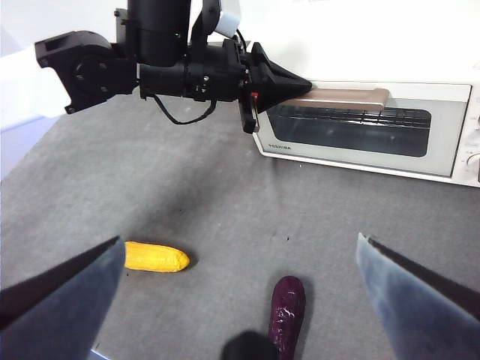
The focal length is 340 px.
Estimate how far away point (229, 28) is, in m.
0.341
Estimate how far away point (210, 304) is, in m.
0.492
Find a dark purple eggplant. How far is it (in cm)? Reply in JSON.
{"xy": [287, 314], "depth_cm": 41.6}
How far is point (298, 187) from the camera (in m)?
0.566
